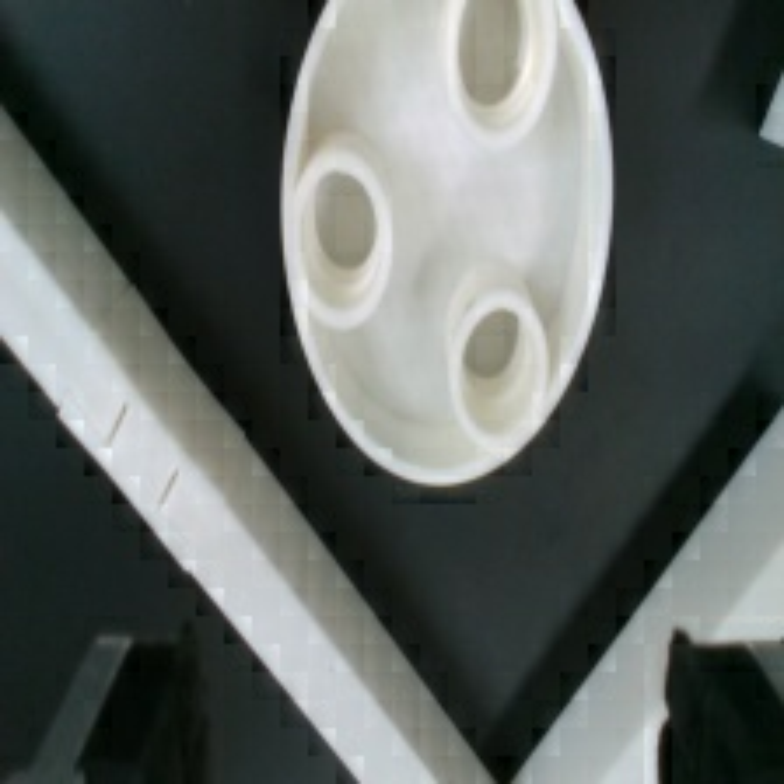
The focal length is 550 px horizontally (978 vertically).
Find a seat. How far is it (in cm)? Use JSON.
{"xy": [439, 229], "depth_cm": 19.0}
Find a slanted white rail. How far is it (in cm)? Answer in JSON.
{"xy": [211, 491], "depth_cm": 18.9}
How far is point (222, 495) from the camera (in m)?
0.19
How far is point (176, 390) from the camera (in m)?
0.20
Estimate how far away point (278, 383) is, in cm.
21.3
